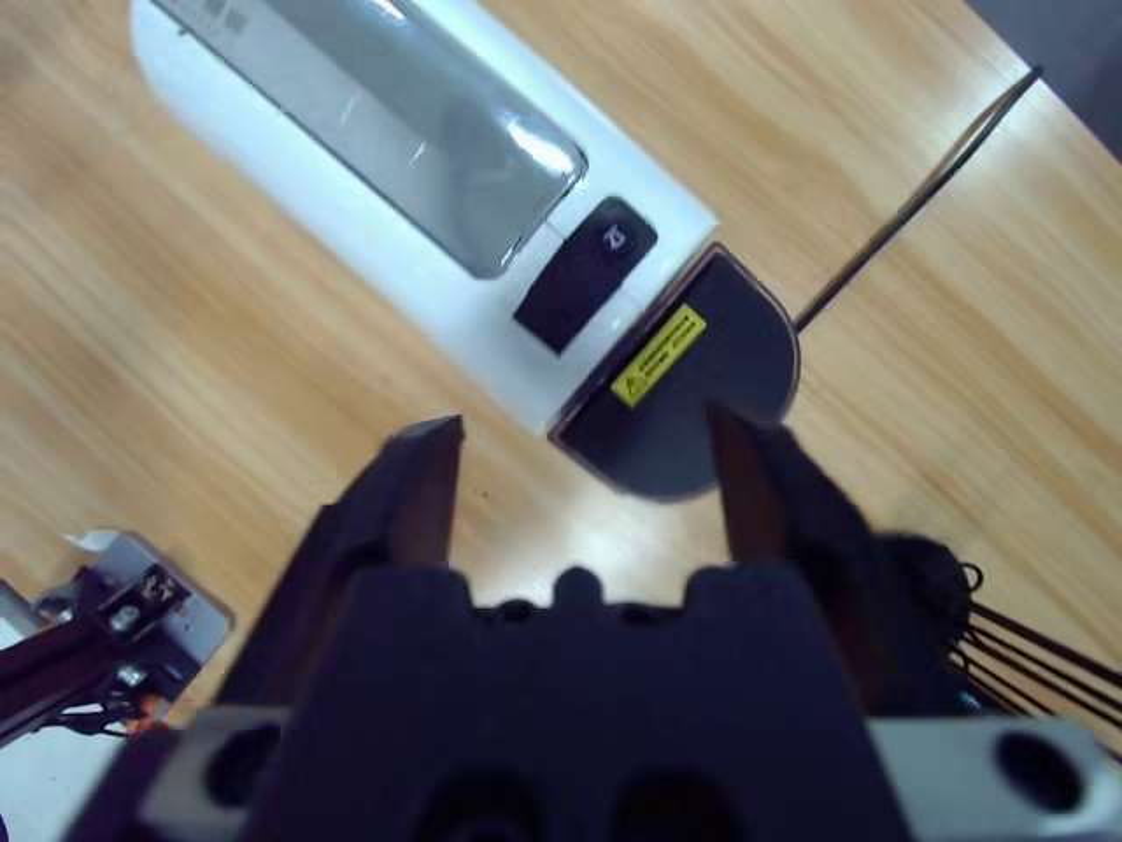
What's the grasp width for the black button in centimetres? Reply in plain English.
Answer:
A grasp on the black button requires a jaw opening of about 2.0 cm.
How much length does the black button have in centimetres? Reply in plain English.
Answer:
The longest measurement of the black button is around 4.7 cm.
Compute the depth of the machine in camera coordinates. I need it in centimetres. Reply in plain English.
Answer:
From where the picture was taken, the machine is about 15.8 cm away.
